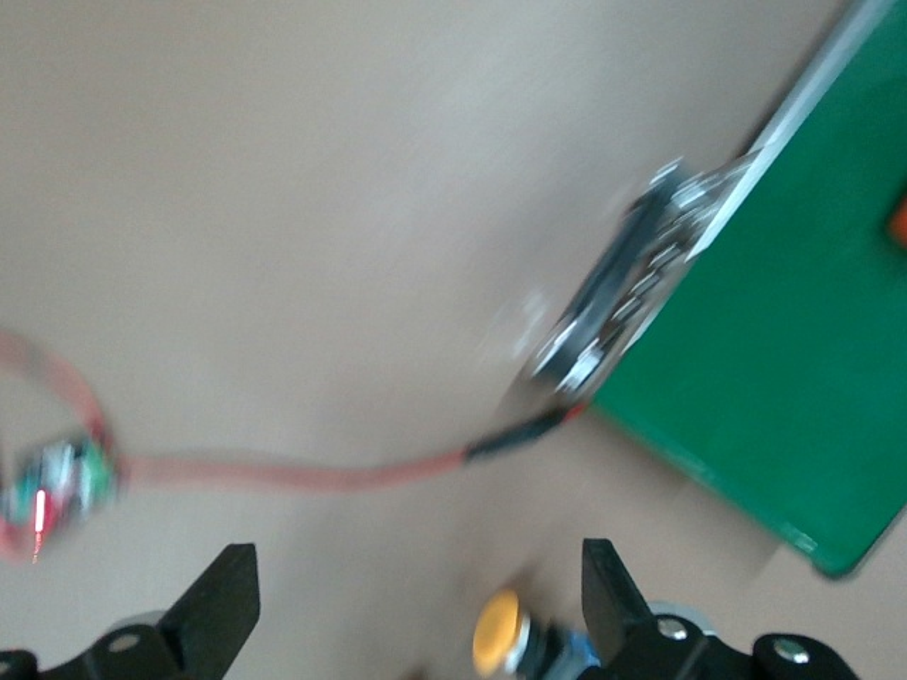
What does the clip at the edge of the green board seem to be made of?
The clip seems to be made of shiny metal, with a dark part along it.
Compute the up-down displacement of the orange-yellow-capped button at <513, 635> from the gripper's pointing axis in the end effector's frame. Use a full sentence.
To bring the jaws onto the orange-yellow-capped button at <513, 635> vertically in the wrist view, the gripper should travel 10.1 cm down.
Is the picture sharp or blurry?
The picture is blurry, with streaks that look like motion blur.
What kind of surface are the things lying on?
They are lying on a plain, smooth, light greyish-beige surface.
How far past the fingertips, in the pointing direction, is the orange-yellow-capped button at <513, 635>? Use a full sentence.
Depth-wise, along the approach, the orange-yellow-capped button at <513, 635> lies in front of the fingers by 11.6 cm.
